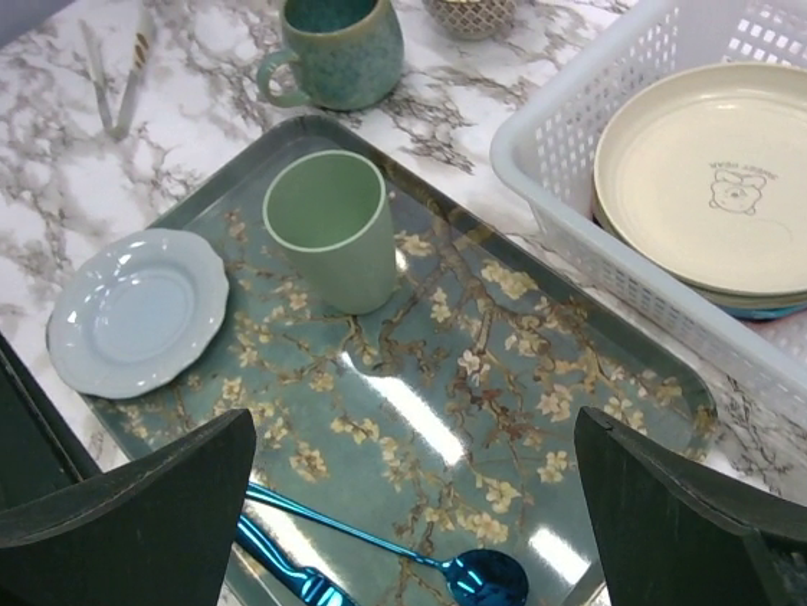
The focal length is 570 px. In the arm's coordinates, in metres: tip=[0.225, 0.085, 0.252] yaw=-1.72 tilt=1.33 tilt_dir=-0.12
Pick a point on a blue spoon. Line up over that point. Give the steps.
Blue spoon: at (486, 582)
Going straight down, the gripper lands at: (463, 541)
Error right in the picture ≈ 0.014 m
Error up in the picture ≈ -0.026 m
Picture right, in the arm's axes = (cos(yaw), sin(yaw)) = (cos(-1.72), sin(-1.72)) = (-0.149, -0.989)
Picture up, in the arm's axes = (-sin(yaw), cos(yaw)) = (0.989, -0.149)
Move = error right · picture right + error up · picture up = 0.014 · (-0.149, -0.989) + (-0.026) · (0.989, -0.149) = (-0.028, -0.010) m
Target = tip + move = (0.225, 0.085) + (-0.028, -0.010) = (0.197, 0.075) m
Distance to move = √((-0.028)² + (-0.010)²) = 0.030 m
Lined up to begin with (within 0.02 m)? 0.030 ≥ 0.02, so no
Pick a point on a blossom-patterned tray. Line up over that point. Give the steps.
Blossom-patterned tray: at (417, 418)
Going straight down, the gripper lands at: (463, 541)
Error right in the picture ≈ -0.029 m
Error up in the picture ≈ 0.083 m
Picture right, in the arm's axes = (cos(yaw), sin(yaw)) = (cos(-1.72), sin(-1.72)) = (-0.149, -0.989)
Picture up, in the arm's axes = (-sin(yaw), cos(yaw)) = (0.989, -0.149)
Move = error right · picture right + error up · picture up = -0.029 · (-0.149, -0.989) + 0.083 · (0.989, -0.149) = (0.086, 0.016) m
Target = tip + move = (0.225, 0.085) + (0.086, 0.016) = (0.311, 0.101) m
Distance to move = √(0.086² + 0.016²) = 0.087 m
Lined up to begin with (within 0.02 m)? 0.087 ≥ 0.02, so no
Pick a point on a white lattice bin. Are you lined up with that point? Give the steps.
White lattice bin: at (551, 144)
Going straight down, the gripper lands at: (463, 541)
Error right in the picture ≈ 0.075 m
Error up in the picture ≈ 0.255 m
Picture right, in the arm's axes = (cos(yaw), sin(yaw)) = (cos(-1.72), sin(-1.72)) = (-0.149, -0.989)
Picture up, in the arm's axes = (-sin(yaw), cos(yaw)) = (0.989, -0.149)
Move = error right · picture right + error up · picture up = 0.075 · (-0.149, -0.989) + 0.255 · (0.989, -0.149) = (0.241, -0.112) m
Target = tip + move = (0.225, 0.085) + (0.241, -0.112) = (0.466, -0.027) m
Distance to move = √(0.241² + (-0.112)²) = 0.266 m
Lined up (within 0.02 m)? 0.266 ≥ 0.02, so no
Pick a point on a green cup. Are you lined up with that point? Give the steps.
Green cup: at (327, 216)
Going straight down, the gripper lands at: (463, 541)
Error right in the picture ≈ -0.086 m
Error up in the picture ≈ 0.213 m
Picture right, in the arm's axes = (cos(yaw), sin(yaw)) = (cos(-1.72), sin(-1.72)) = (-0.149, -0.989)
Picture up, in the arm's axes = (-sin(yaw), cos(yaw)) = (0.989, -0.149)
Move = error right · picture right + error up · picture up = -0.086 · (-0.149, -0.989) + 0.213 · (0.989, -0.149) = (0.223, 0.053) m
Target = tip + move = (0.225, 0.085) + (0.223, 0.053) = (0.448, 0.138) m
Distance to move = √(0.223² + 0.053²) = 0.229 m
Lined up (within 0.02 m)? 0.229 ≥ 0.02, so no
